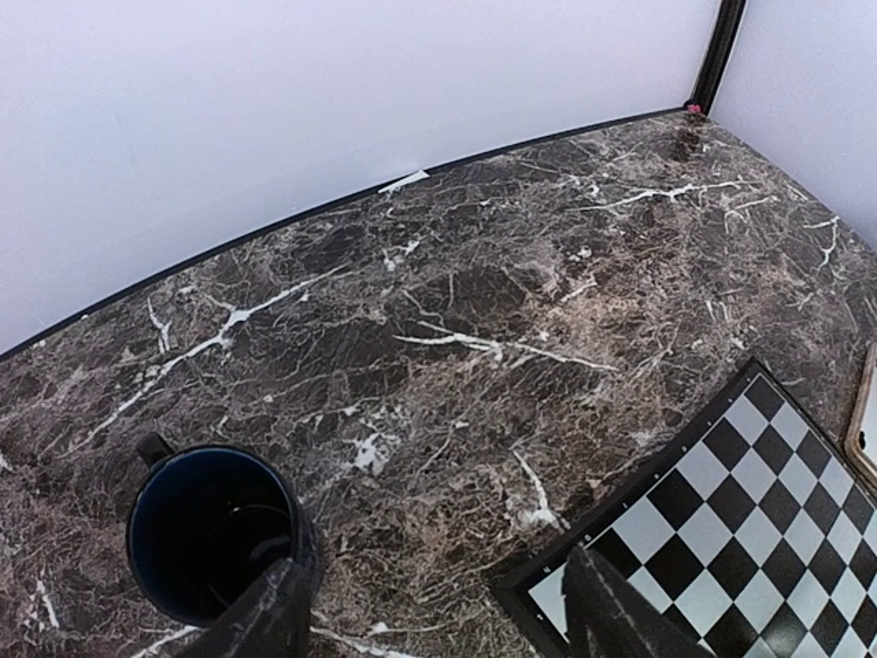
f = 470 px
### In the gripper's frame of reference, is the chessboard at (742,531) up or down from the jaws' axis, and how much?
Move 131 millimeters down.

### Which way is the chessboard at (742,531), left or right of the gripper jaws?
Easy: right.

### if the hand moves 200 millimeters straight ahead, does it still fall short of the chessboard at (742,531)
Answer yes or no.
No.

